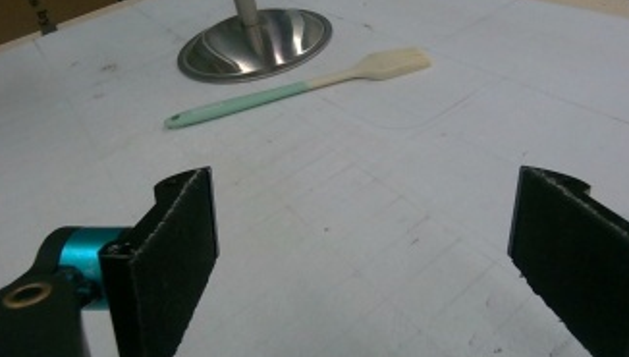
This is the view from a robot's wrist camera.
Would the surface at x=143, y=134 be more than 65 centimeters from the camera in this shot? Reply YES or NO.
NO

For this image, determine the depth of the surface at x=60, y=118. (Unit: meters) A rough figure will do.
around 0.35 meters

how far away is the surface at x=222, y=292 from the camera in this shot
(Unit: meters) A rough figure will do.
around 0.20 meters

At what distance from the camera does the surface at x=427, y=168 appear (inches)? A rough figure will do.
around 9 inches

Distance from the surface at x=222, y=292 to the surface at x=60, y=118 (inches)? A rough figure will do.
around 10 inches

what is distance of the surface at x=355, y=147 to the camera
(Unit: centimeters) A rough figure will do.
around 26 centimeters

